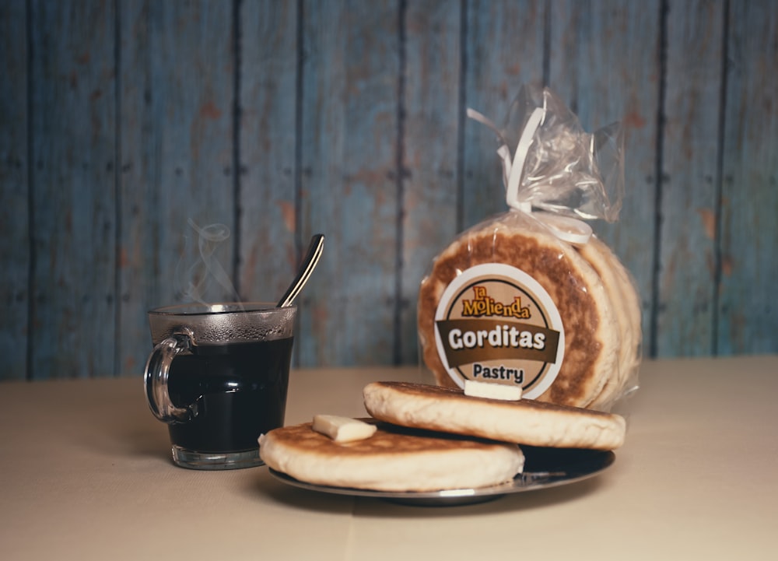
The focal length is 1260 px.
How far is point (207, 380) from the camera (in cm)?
66.4
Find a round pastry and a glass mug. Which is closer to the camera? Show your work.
Round pastry: at (494, 417), depth ≈ 59.9 cm
Glass mug: at (219, 379), depth ≈ 66.6 cm
Compare the depths: 59.9 < 66.6
Closer: round pastry
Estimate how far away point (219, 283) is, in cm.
106.7
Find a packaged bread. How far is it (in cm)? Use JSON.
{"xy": [539, 271], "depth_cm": 78.5}
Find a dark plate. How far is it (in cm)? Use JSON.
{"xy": [526, 481], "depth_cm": 59.1}
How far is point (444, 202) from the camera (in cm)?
109.4
